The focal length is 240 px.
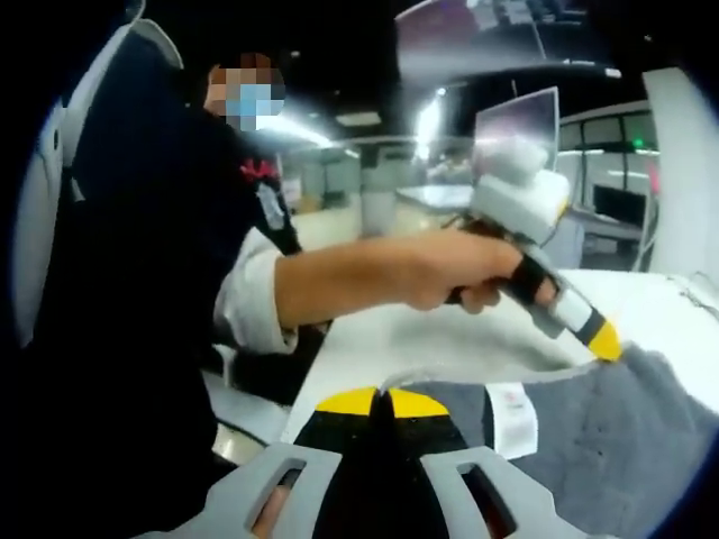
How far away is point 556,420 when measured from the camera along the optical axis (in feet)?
0.31

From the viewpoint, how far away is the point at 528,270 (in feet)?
0.56

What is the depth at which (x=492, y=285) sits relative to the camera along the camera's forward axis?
207 millimetres

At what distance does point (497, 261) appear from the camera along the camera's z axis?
0.601 ft

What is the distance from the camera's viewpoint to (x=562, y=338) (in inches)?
7.69

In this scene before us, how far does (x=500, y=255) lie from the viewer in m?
0.18
